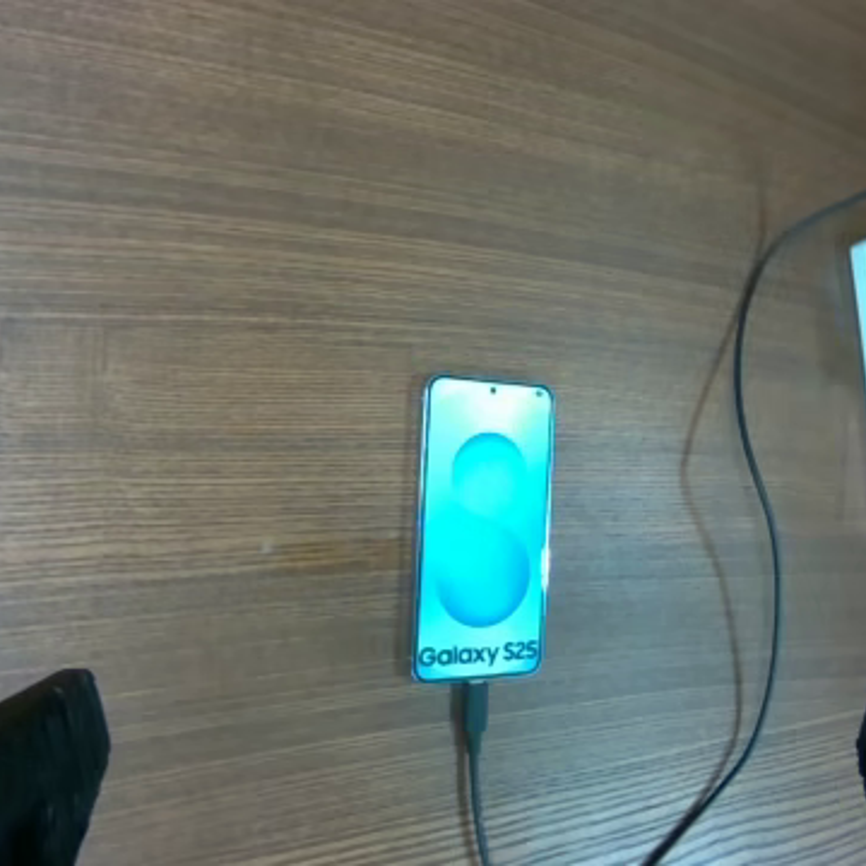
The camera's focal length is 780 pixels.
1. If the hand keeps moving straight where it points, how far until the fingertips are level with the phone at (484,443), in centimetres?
27.1 cm
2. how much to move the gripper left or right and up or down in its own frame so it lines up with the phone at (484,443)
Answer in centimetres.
left: 0.3 cm, down: 10.0 cm
